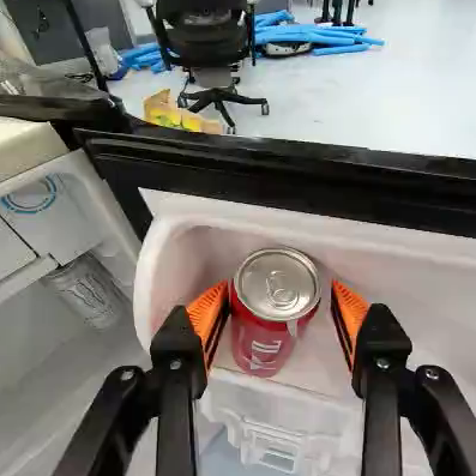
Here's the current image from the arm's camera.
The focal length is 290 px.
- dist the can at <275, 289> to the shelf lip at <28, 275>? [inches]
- Looks like 10.4 in.
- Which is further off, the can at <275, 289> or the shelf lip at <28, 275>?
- The shelf lip is more distant.
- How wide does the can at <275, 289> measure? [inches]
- About 2.0 in, judging by the image.
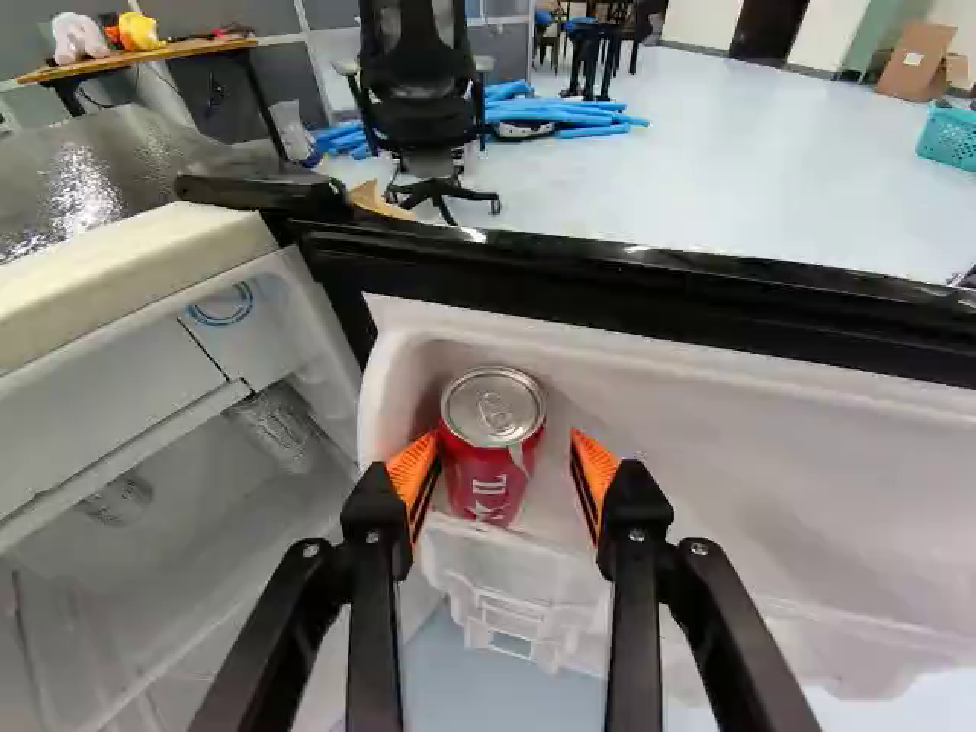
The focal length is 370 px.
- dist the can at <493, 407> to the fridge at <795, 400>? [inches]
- Looks like 5.4 in.
